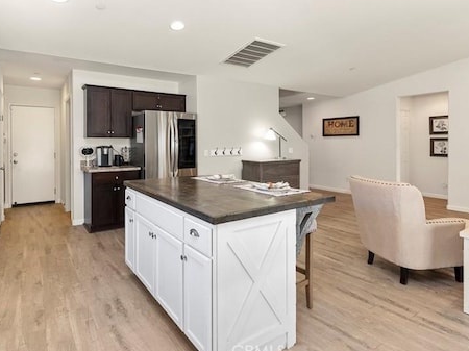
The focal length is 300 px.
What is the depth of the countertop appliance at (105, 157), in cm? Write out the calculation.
Endpoints: (104, 145), (104, 166)
Physical span ≈ 33.5 cm
Span in pixels = 166 − 145 = 21 px
Depth = focal length × physical span ÷ span in pixels = 300 × 33.5 ÷ 21 = 478.6 cm
